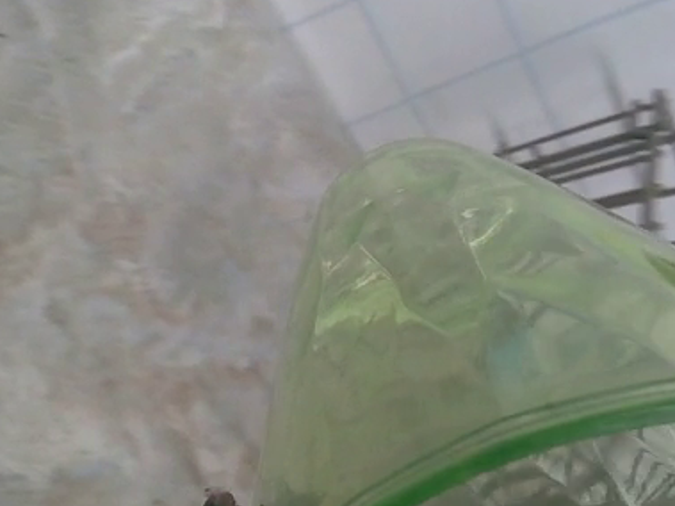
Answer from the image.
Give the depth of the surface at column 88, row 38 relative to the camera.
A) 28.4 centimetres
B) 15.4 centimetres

A)

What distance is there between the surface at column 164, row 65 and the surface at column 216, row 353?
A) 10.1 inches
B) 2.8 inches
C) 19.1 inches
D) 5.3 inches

D)

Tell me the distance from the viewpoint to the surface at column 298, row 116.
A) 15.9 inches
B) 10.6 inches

A)

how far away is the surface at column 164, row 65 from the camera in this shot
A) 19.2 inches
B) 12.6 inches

B)

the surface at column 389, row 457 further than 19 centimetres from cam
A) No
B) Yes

A)

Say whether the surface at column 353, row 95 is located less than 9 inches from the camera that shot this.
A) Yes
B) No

B)

